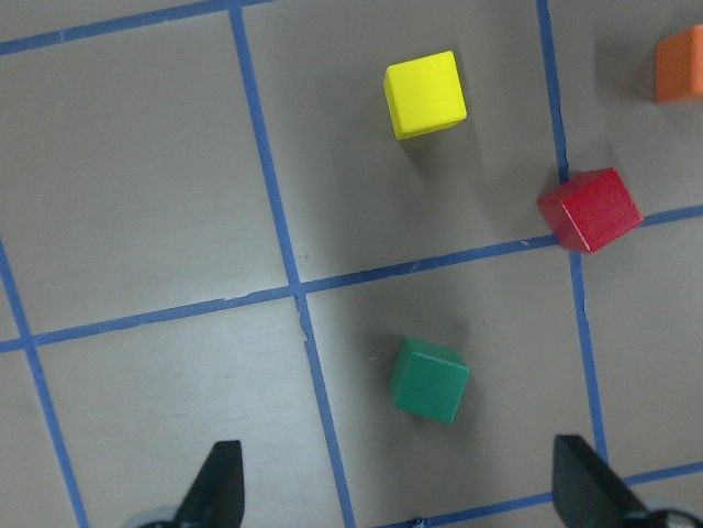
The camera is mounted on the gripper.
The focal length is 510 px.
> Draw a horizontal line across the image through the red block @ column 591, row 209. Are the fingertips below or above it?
below
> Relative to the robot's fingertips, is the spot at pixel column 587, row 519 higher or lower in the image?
lower
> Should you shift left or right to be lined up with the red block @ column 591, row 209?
right
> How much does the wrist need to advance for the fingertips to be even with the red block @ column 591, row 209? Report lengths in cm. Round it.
23
